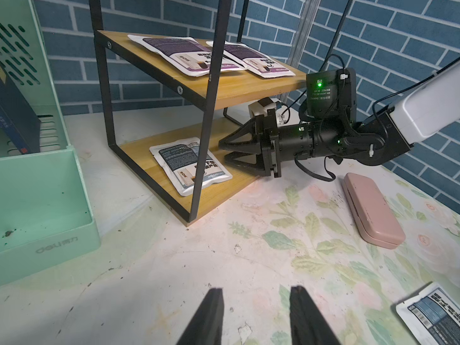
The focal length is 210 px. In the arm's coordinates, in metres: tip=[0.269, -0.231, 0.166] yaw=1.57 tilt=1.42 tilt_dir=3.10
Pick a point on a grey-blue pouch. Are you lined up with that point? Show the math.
Grey-blue pouch: at (188, 166)
Going straight down, the gripper lands: below the image
Error right in the image ~ -0.080 m
Error up in the image ~ 0.238 m
Image right, in the arm's axes = (cos(yaw), sin(yaw)) = (cos(1.57), sin(1.57)) = (0.001, 1.000)
Image up, in the arm's axes = (-sin(yaw), cos(yaw)) = (-1.000, 0.001)
Move = error right * image right + error up * image up = -0.080 * (0.001, 1.000) + 0.238 * (-1.000, 0.001) = (-0.238, -0.080) m
Goal = tip + move = (0.269, -0.231) + (-0.238, -0.080) = (0.031, -0.311) m
Distance to move = sqrt((-0.238)**2 + (-0.080)**2) = 0.251 m
Lined up (within 0.02 m)? 0.251 >= 0.02, so no
